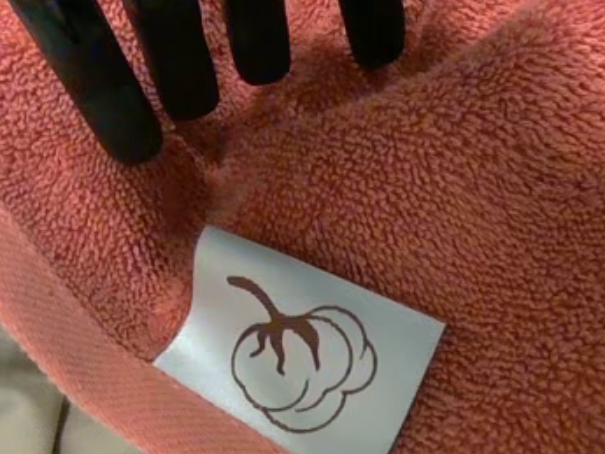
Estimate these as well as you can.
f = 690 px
From where this photo was taken, how far away is the surface at (x=4, y=370)? I need it in m. Reply in plain English.
The z-distance from the camera to the surface at (x=4, y=370) is 0.198 metres.
From the camera, how far is the surface at (x=20, y=412)? I need it in m. Reply in plain English.
The estimated depth of the surface at (x=20, y=412) from the camera is 0.191 metres.
Find the real distance, not the image one, between the surface at (x=13, y=363) and the surface at (x=20, y=412). I need it in m. Reply in plain English.
The estimated distance from the surface at (x=20, y=412) to the surface at (x=13, y=363) is 0.016 metres.
Work out how far the surface at (x=4, y=370) is from the surface at (x=58, y=411). I need it in m. Reply in plain English.
A straight line from the surface at (x=4, y=370) to the surface at (x=58, y=411) would be 0.019 metres long.
